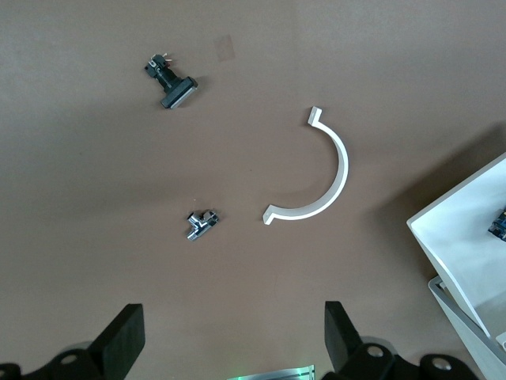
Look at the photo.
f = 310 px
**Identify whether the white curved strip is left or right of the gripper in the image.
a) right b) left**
a)

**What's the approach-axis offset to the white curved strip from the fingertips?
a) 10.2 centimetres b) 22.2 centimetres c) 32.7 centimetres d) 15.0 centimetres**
c)

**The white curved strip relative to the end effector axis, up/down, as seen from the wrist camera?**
0.2 centimetres up

